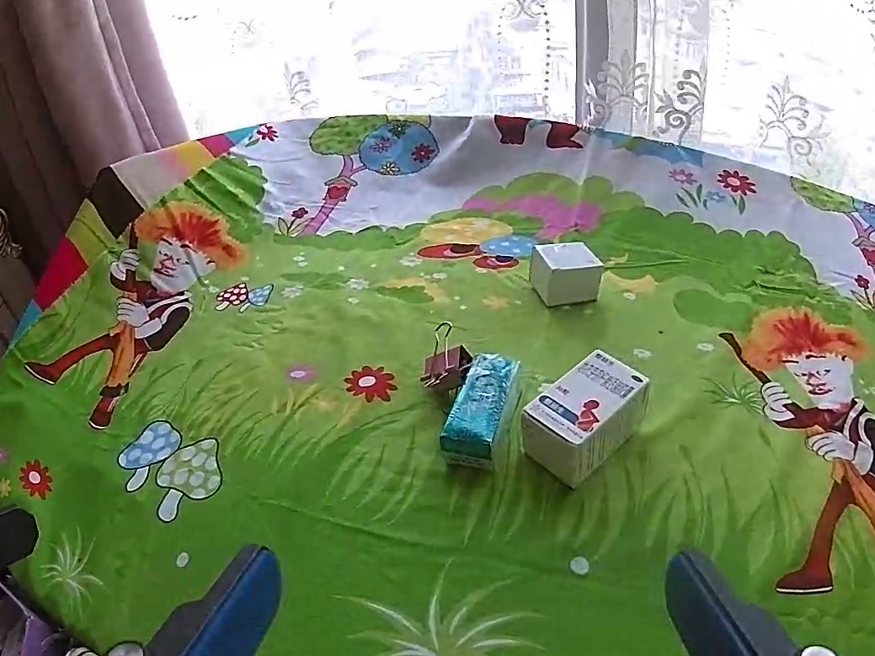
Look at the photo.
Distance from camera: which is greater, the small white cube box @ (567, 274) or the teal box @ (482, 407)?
The small white cube box is farther.

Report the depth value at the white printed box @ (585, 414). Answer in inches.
About 11 inches from the camera.

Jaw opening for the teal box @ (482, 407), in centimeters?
About 3 centimeters.

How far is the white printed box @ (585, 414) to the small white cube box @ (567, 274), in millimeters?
149 millimeters or so.

